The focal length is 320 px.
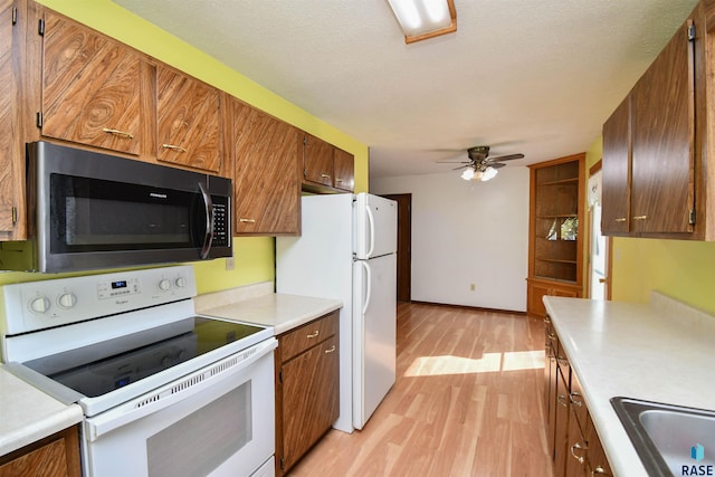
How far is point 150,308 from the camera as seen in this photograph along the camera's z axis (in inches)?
60.6

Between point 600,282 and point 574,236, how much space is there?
4.69ft

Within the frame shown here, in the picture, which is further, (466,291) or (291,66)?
(466,291)

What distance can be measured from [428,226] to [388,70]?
3.92m

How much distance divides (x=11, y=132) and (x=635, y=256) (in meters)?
3.47

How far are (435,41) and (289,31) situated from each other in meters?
0.72

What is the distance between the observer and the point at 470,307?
5.32 meters

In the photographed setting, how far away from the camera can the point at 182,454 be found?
3.84 ft

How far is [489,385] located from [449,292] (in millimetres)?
2729

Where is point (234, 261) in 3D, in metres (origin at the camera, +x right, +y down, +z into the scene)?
(-0.79, 0.15, 2.08)

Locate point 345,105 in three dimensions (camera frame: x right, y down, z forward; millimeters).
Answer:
(-89, -1012, 2467)

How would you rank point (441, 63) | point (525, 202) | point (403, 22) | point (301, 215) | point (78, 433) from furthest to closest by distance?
point (525, 202) > point (301, 215) > point (441, 63) > point (403, 22) > point (78, 433)

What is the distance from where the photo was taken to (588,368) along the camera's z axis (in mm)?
1143

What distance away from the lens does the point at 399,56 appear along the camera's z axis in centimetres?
177

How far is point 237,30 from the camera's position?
61.9 inches

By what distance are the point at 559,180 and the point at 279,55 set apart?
429 centimetres

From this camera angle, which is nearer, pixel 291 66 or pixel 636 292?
pixel 291 66

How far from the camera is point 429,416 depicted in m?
2.36

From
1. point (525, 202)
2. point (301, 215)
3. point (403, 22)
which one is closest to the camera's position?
point (403, 22)

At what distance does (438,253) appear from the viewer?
5.55 m

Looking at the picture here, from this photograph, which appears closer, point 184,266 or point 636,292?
point 184,266

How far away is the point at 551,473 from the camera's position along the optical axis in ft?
5.94

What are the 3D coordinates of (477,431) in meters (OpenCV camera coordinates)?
(0.81, 1.30, 2.19)
